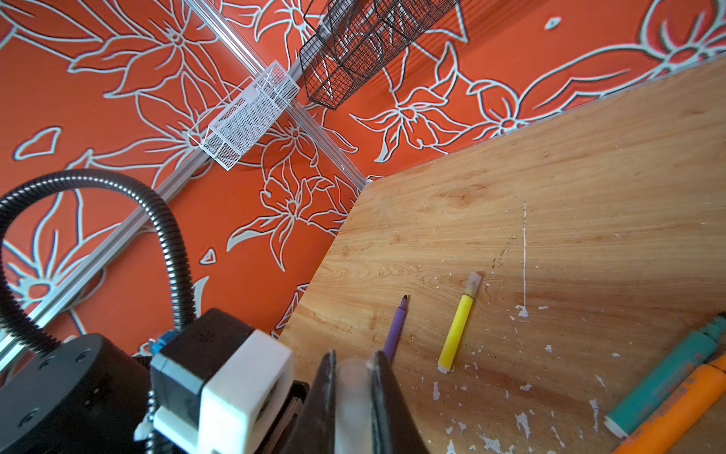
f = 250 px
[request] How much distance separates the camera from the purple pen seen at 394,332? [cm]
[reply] 40.6cm
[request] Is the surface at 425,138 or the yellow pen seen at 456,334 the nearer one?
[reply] The yellow pen seen at 456,334
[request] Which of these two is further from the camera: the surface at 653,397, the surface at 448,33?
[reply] The surface at 448,33
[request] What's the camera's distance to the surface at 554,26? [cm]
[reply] 40.6cm
